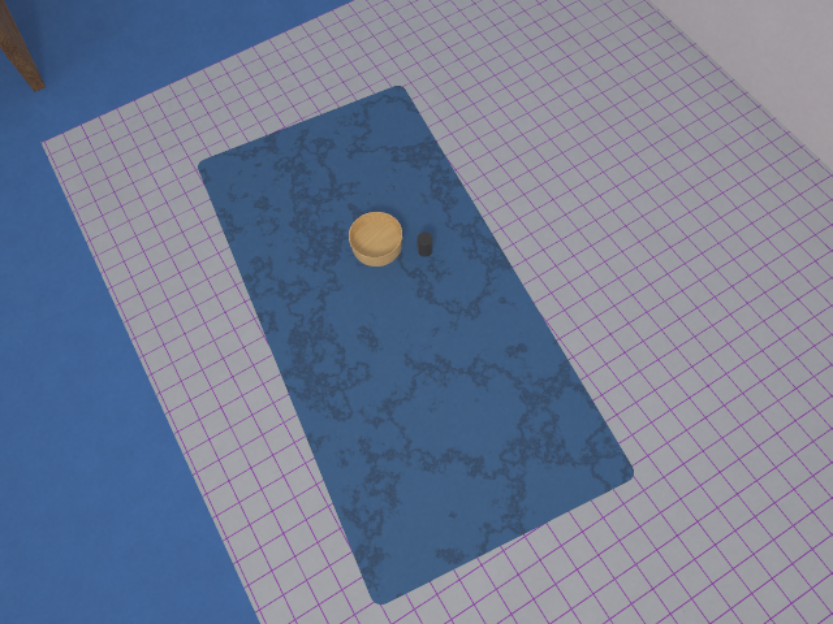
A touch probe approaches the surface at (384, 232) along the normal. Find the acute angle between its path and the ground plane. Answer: 89°
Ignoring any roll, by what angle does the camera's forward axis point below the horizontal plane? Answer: 66°
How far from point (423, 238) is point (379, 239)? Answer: 2in
